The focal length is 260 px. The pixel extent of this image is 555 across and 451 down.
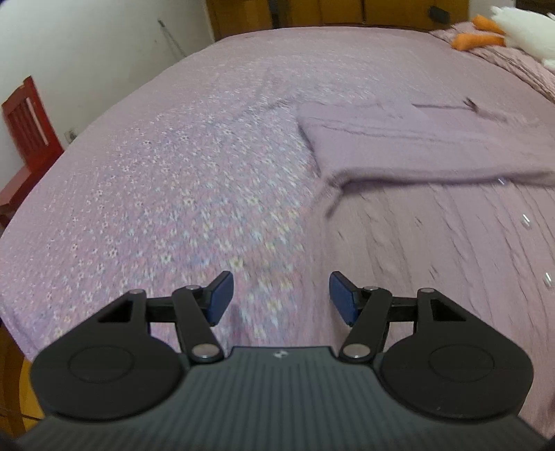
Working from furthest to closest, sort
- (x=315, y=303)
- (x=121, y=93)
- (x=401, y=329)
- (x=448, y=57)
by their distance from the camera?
(x=121, y=93), (x=448, y=57), (x=315, y=303), (x=401, y=329)

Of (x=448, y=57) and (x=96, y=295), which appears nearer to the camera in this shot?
(x=96, y=295)

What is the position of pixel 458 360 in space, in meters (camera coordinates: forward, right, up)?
(0.047, 0.045, -0.037)

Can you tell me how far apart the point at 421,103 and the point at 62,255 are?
1.780 ft

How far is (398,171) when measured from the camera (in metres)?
0.234

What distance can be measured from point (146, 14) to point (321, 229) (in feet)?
8.395

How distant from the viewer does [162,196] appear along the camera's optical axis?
0.262m

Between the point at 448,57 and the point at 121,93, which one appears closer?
the point at 448,57

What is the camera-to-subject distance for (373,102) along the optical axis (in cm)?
34.1

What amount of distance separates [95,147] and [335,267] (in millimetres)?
497

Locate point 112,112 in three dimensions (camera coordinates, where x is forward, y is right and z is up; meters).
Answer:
(0.541, -0.455, 0.276)

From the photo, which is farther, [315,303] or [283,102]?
[283,102]

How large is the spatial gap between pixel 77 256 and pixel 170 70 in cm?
76.3

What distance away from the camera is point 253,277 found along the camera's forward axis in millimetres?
185

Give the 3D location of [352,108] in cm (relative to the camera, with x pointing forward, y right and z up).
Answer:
(32.7, 9.8, 14.8)

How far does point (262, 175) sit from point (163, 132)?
0.225 meters

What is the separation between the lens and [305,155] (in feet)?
0.890

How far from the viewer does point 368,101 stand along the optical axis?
345 millimetres

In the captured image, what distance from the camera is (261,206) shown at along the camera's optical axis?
0.231 metres

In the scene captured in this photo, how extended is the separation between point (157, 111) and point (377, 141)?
16.58 inches

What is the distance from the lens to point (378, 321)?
2.91 inches

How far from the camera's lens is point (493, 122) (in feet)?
0.940

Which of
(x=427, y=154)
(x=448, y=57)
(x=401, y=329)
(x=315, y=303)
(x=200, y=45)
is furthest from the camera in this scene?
(x=200, y=45)
